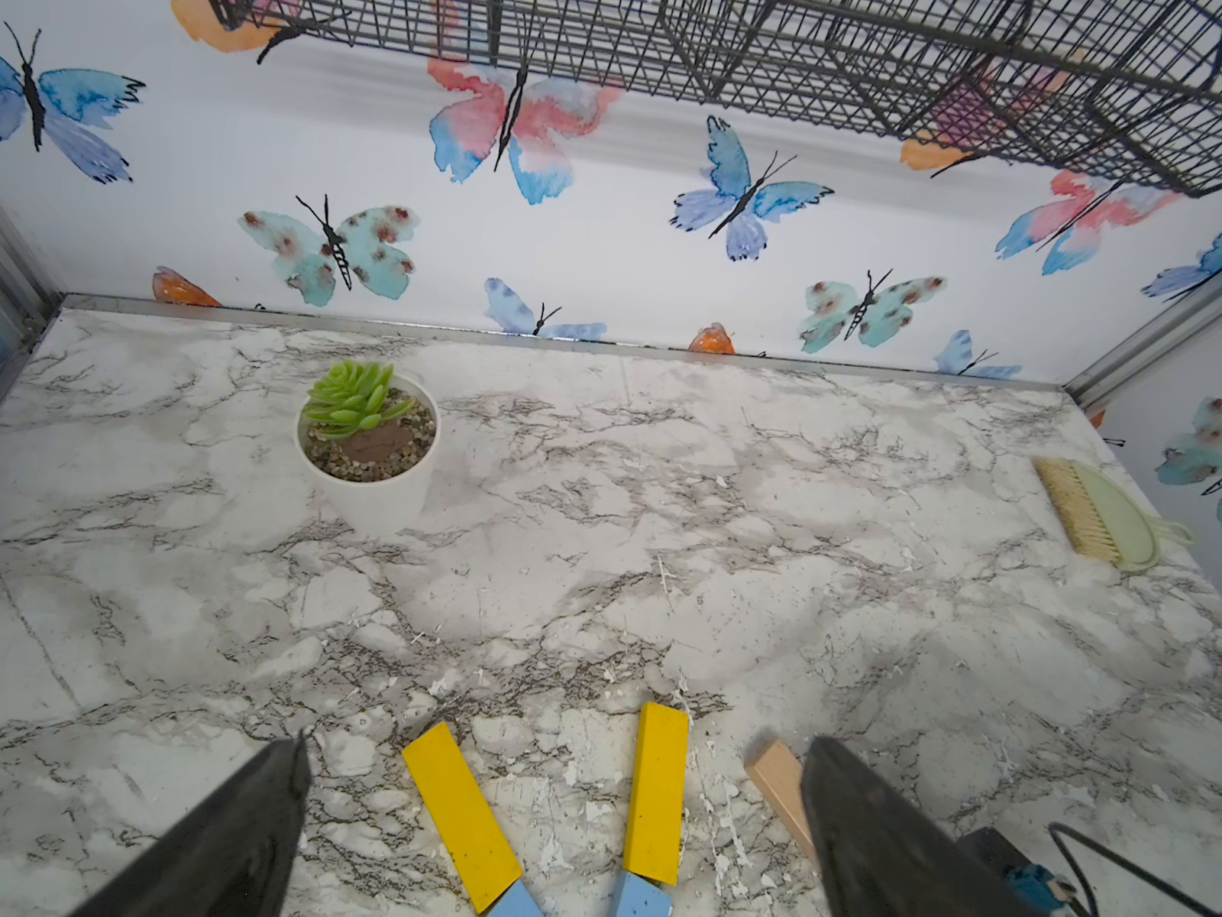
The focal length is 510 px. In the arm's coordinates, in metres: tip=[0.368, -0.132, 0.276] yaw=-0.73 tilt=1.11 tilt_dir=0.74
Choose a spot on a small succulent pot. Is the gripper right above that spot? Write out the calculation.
Small succulent pot: at (366, 466)
Spot straight below the gripper: (459, 830)
Error right in the picture ~ -0.079 m
Error up in the picture ~ 0.177 m
Picture right, in the arm's axes = (cos(yaw), sin(yaw)) = (cos(-0.73), sin(-0.73)) = (0.745, -0.667)
Picture up, in the arm's axes = (-sin(yaw), cos(yaw)) = (0.667, 0.745)
Move = error right * picture right + error up * picture up = -0.079 * (0.745, -0.667) + 0.177 * (0.667, 0.745) = (0.059, 0.185) m
New position = tip + move = (0.368, -0.132) + (0.059, 0.185) = (0.427, 0.053) m
Length of the move = sqrt(0.059**2 + 0.185**2) = 0.194 m
Lined up (within 0.02 m)? 0.194 >= 0.02, so no
